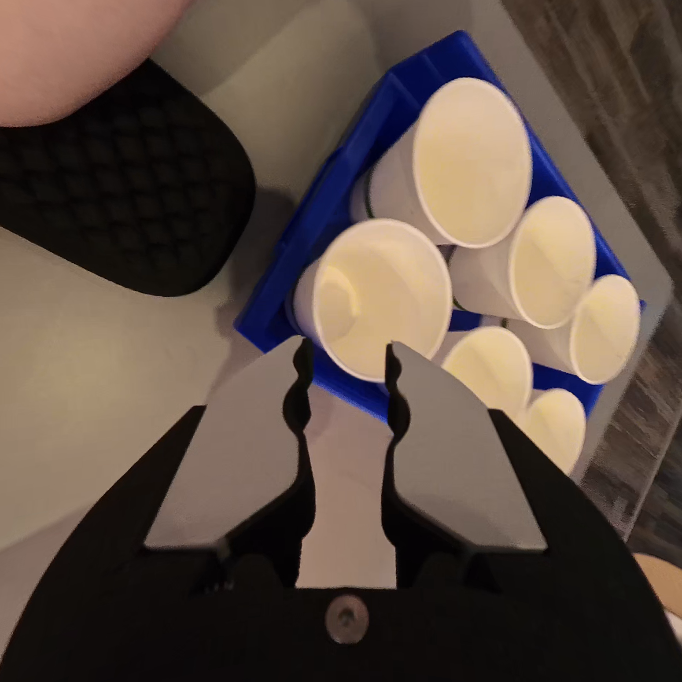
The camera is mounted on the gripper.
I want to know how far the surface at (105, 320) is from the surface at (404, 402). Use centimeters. 22.7 cm.
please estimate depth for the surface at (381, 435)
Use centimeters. 34.1 cm.
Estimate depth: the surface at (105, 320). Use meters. 0.239 m.
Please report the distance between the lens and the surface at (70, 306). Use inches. 9.1 in.
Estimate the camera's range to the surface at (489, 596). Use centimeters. 4.8 cm.
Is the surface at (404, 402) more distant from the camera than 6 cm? Yes.
